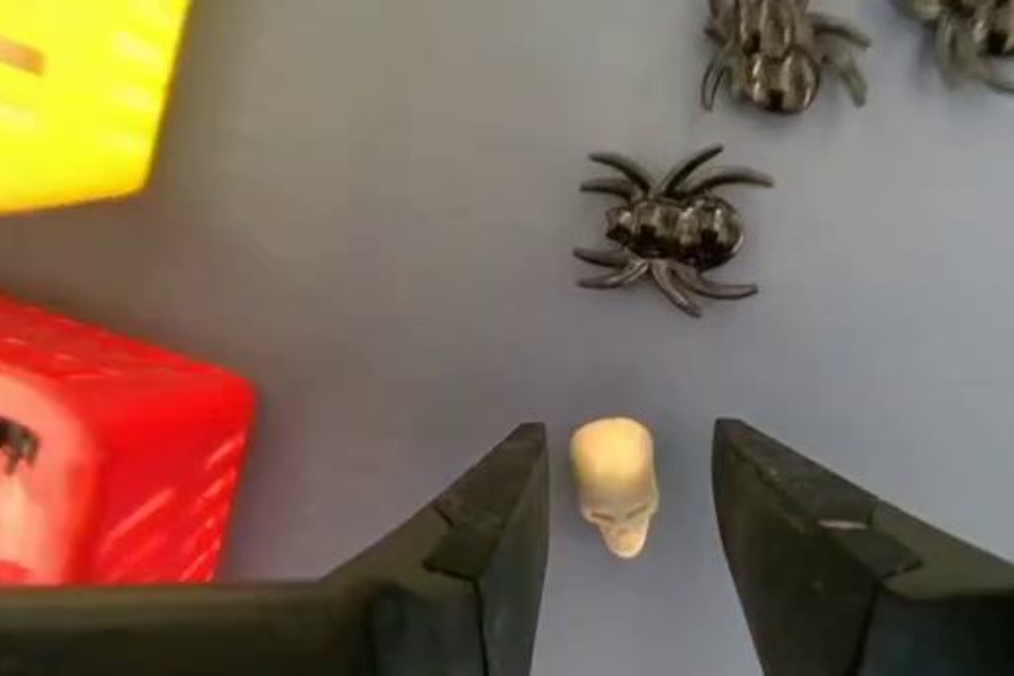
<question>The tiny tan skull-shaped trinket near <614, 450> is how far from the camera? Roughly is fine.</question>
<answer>11 centimeters</answer>
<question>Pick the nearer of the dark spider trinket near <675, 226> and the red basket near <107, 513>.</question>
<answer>the red basket</answer>
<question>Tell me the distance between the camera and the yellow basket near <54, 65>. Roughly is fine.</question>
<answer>8 centimeters</answer>
